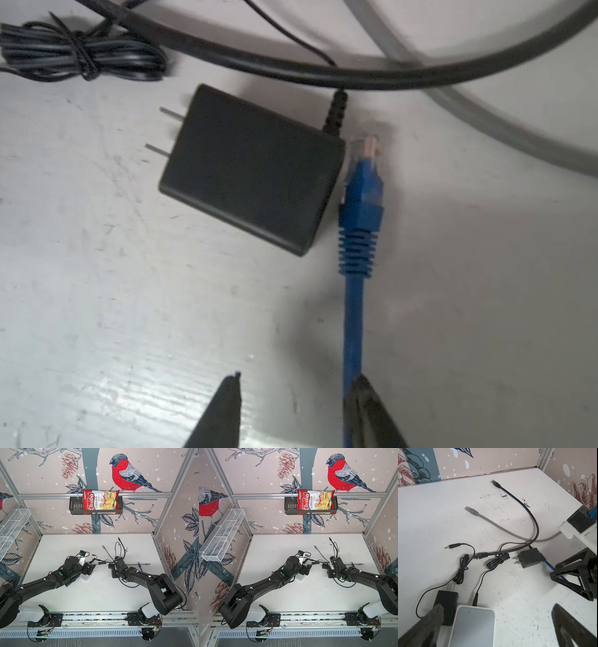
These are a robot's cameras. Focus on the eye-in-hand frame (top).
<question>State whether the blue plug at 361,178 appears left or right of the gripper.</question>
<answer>Should be right.</answer>
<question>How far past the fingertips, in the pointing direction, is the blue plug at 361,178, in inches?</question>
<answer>1.4 in.</answer>
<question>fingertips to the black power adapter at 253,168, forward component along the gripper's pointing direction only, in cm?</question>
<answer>The black power adapter at 253,168 is 3.1 cm ahead.</answer>
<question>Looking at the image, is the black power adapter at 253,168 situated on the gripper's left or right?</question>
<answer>I'm going with left.</answer>
